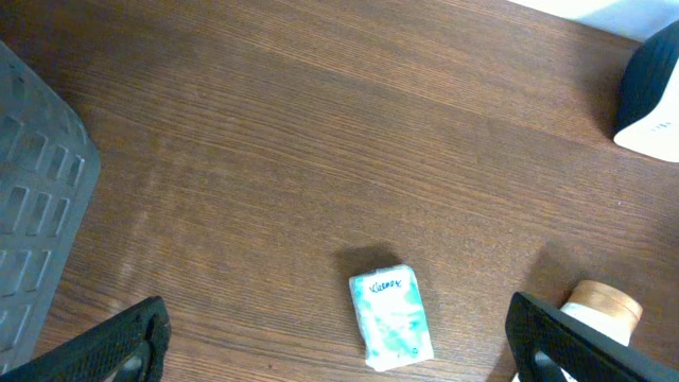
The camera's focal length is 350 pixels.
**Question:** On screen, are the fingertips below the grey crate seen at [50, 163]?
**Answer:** Yes.

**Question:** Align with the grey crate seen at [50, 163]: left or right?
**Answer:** With the gripper as reference, the grey crate sits to the left.

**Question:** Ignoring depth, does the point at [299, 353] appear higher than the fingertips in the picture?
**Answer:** No.

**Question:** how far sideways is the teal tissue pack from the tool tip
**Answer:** To be in line with the teal tissue pack, the fingertips should slide 36 millimetres right.

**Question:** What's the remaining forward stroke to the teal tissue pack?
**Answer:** Looking down the gripper's axis, the fingertips are behind the teal tissue pack by 146 millimetres.

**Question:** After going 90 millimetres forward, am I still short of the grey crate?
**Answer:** yes

